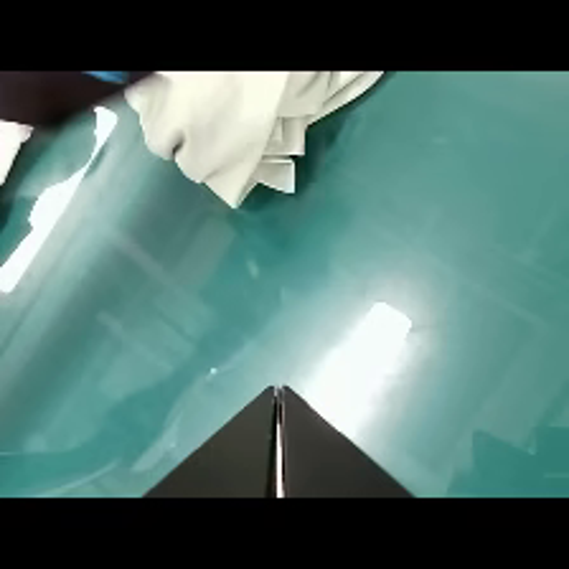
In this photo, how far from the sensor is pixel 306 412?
148mm

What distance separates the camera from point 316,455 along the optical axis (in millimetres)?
123
